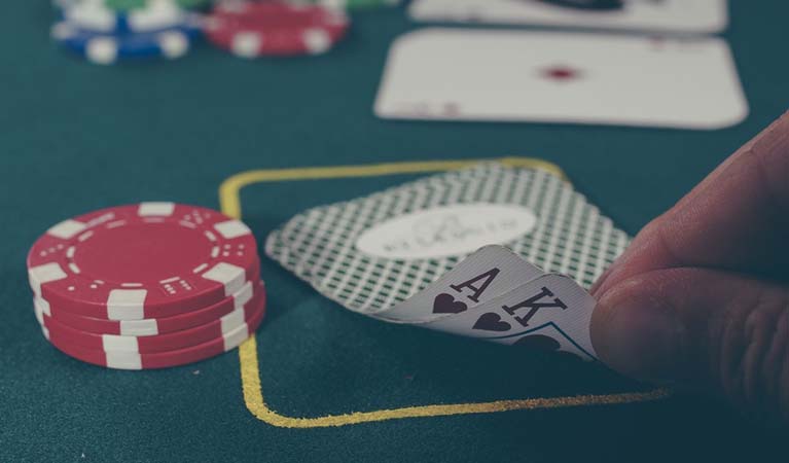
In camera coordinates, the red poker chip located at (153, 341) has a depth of 26.7 cm.
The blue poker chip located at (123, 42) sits 40.5 cm from the camera.
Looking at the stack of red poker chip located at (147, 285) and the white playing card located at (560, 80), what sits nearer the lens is the stack of red poker chip.
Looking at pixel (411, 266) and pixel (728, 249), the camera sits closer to pixel (728, 249).
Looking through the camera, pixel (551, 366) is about 26.9 cm away.
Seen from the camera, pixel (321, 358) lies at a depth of 27.2 cm.
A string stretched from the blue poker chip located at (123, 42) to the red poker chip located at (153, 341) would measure 15.7 cm.
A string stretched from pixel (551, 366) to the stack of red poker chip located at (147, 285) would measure 7.1 cm.
